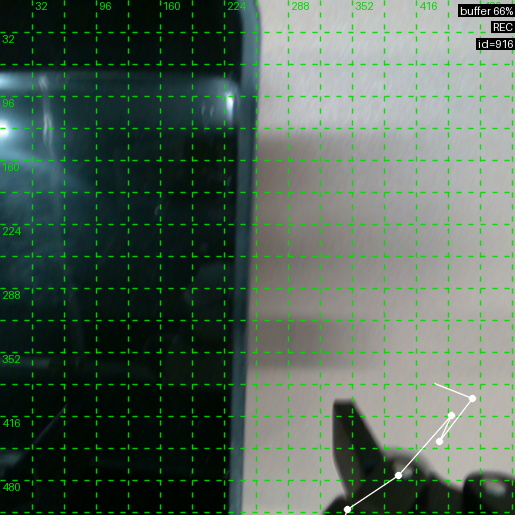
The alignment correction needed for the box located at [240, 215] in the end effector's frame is 11 millimeters right and 77 millimeters up.
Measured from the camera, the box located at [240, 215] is 105 millimeters away.
